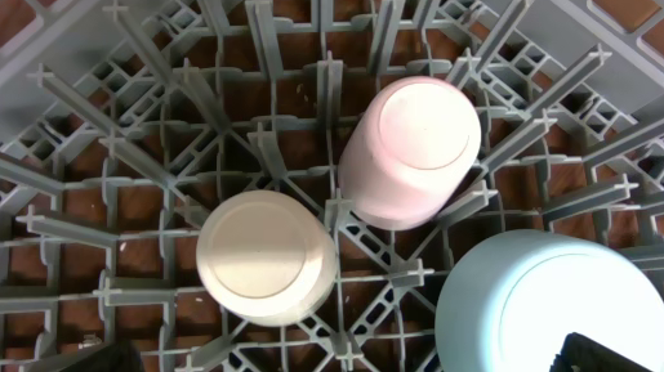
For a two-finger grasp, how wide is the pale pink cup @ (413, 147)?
5.7 cm
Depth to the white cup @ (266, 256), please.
18.8 cm
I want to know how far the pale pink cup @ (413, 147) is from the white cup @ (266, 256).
8.6 cm
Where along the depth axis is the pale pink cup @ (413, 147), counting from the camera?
20.1 cm
